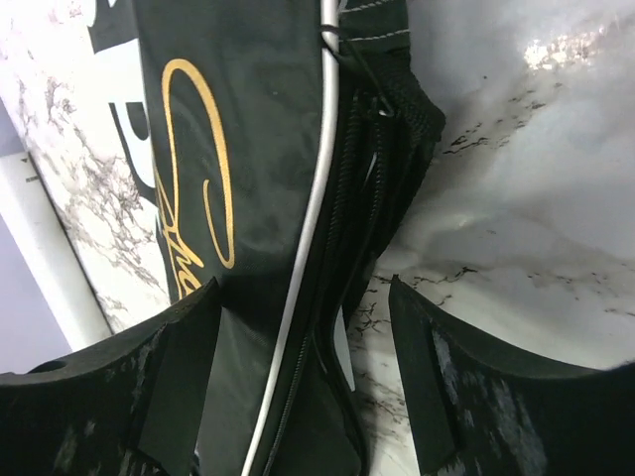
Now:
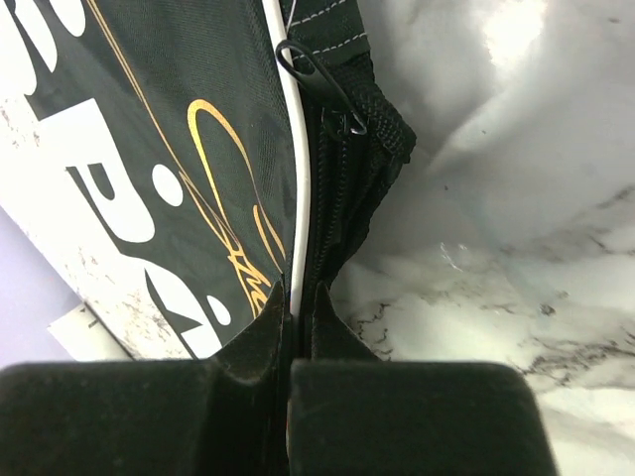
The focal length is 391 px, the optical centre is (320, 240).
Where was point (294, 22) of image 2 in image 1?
moved
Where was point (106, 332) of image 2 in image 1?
[44, 193]
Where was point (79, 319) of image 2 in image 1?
[19, 169]
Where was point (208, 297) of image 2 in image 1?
hidden
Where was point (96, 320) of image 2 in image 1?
[37, 177]
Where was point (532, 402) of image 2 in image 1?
on the gripper
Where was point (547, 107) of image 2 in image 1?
out of view
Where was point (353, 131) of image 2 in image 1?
moved
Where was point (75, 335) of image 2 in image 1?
[7, 184]
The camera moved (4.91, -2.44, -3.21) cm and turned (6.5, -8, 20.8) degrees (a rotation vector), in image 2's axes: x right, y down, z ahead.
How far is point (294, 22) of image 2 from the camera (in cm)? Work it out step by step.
Match in image 1: it moved, so can't triangulate
Estimated depth ≈ 10.0 cm
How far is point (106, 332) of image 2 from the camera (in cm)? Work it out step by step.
Match in image 1: (44, 193)
Lens distortion: small
With the camera's turn undone = (44, 193) rotated by (-6.5, 8, -20.8) degrees = (125, 323)
Parallax in x = 125 − 106 = 19 px
Pixels from centre = 125 − 320 = -195 px
Depth = (focal length × move right − pixels from centre × move ahead) / parallax = (391 × 4.91 − (-195) × (-3.21)) / 19 = (1919.81 − 625.95) / 19 = 1293.86 / 19 = 68.1 cm
